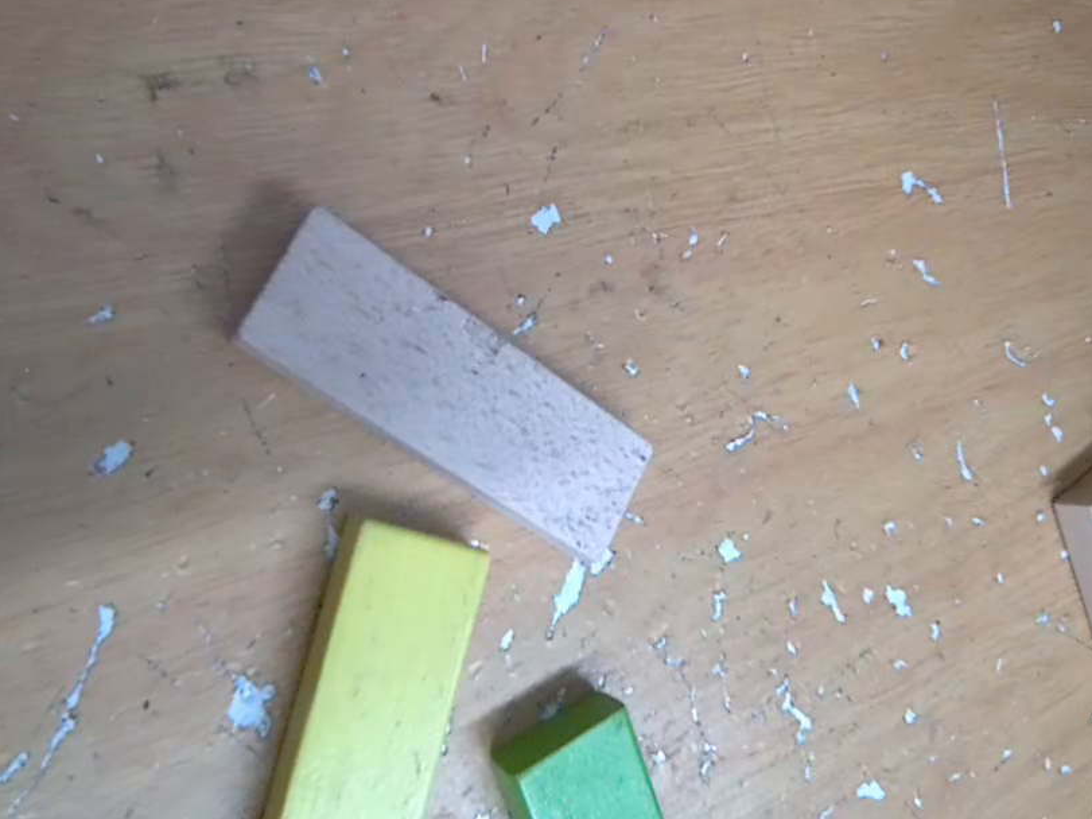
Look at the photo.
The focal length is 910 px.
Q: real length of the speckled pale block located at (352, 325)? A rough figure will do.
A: 9 cm
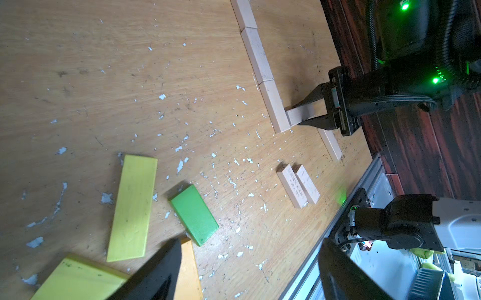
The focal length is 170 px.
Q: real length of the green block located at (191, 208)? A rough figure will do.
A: 6 cm
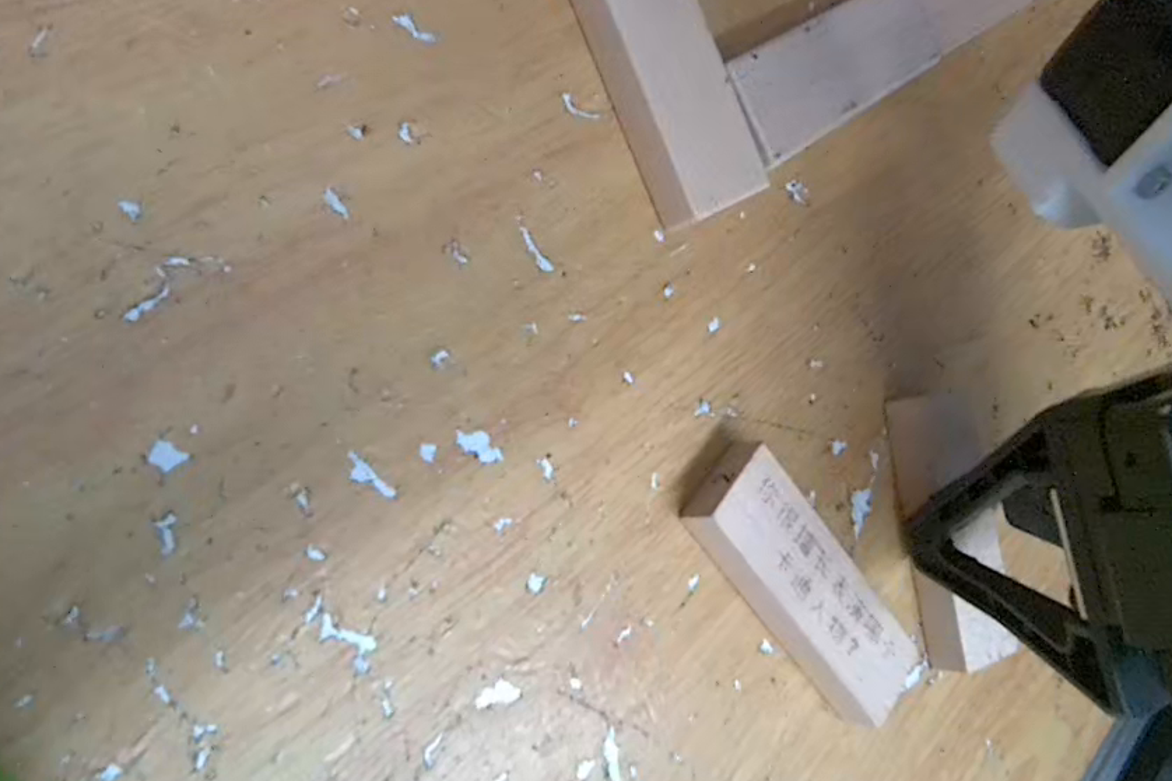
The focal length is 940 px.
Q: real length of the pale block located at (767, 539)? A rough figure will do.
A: 8 cm
